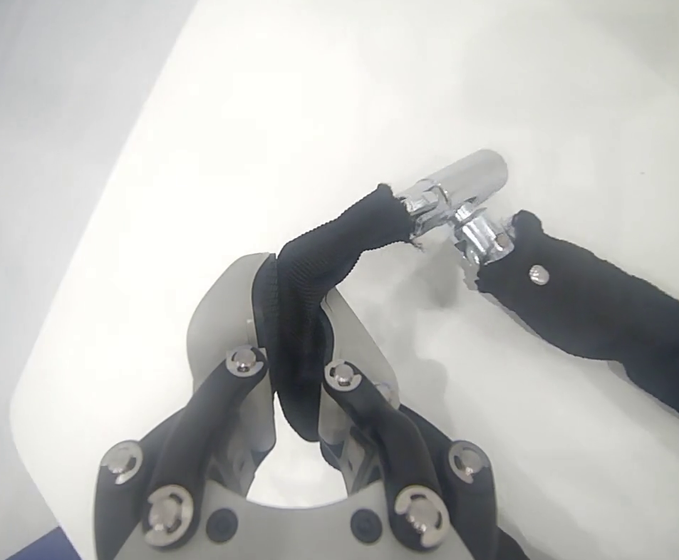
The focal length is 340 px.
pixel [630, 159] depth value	13.4 centimeters.
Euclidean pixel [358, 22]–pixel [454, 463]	18.2 centimeters.
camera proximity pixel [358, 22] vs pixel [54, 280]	Pixel [358, 22].
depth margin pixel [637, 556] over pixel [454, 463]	6.3 centimeters.
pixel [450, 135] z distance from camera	15.2 centimeters.
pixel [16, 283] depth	125.2 centimeters.
